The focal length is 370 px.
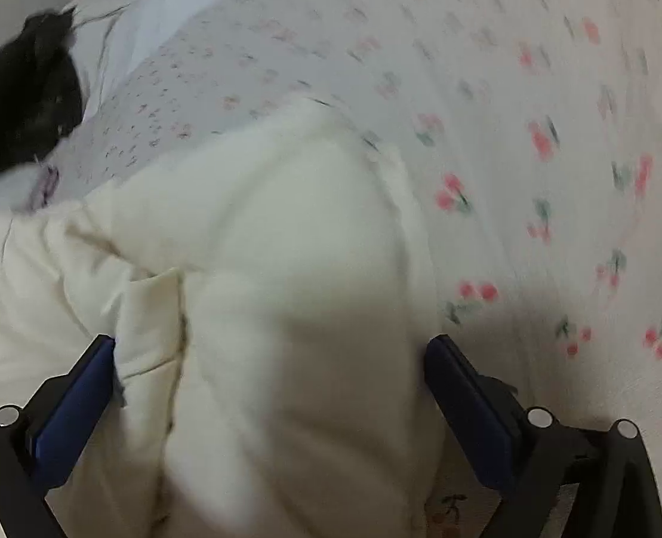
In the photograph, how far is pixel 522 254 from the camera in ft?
0.42

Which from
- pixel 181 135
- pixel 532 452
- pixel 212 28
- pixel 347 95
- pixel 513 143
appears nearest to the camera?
pixel 532 452

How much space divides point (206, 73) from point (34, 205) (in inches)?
16.93

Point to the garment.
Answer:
[274, 264]

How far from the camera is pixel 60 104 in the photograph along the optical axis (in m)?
0.52

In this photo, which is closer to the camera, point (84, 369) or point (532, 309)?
point (84, 369)

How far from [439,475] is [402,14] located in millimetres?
259

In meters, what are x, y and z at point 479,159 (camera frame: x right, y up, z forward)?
(0.067, 0.046, 0.149)

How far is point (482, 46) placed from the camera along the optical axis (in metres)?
0.17

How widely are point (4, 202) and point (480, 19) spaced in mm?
729

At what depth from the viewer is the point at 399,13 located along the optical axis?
0.21m

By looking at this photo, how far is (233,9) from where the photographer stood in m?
0.36

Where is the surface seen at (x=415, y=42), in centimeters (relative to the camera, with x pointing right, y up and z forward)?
(5.6, 13.4, 19.0)

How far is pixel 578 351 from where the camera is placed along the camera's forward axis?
0.11 meters

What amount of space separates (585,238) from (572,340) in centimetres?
3.8

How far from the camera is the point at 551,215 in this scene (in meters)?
0.13

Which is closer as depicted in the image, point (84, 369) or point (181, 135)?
point (84, 369)

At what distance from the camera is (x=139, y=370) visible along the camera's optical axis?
95 millimetres
